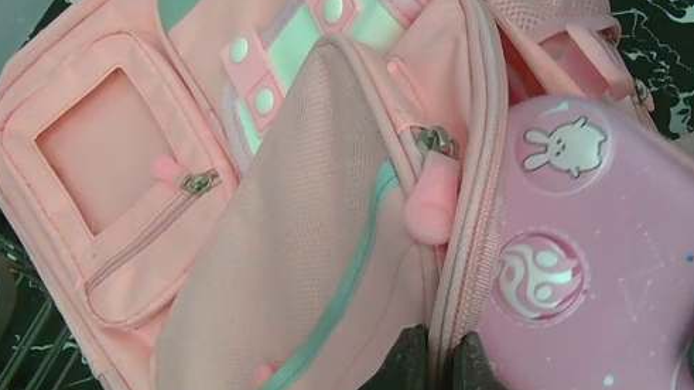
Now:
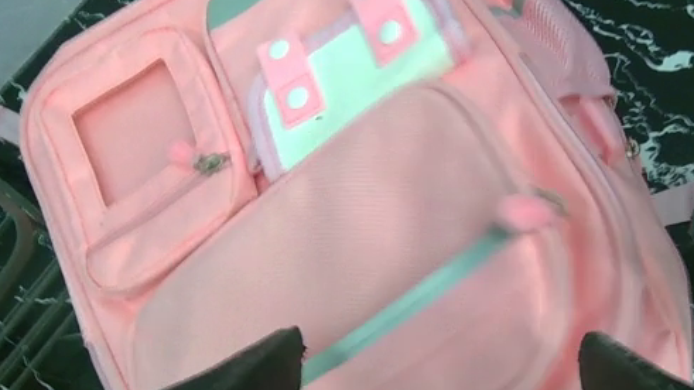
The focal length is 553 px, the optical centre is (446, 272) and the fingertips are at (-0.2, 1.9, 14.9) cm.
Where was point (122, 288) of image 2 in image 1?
[130, 322]
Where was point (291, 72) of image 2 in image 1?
[255, 73]
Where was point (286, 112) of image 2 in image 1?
[257, 119]
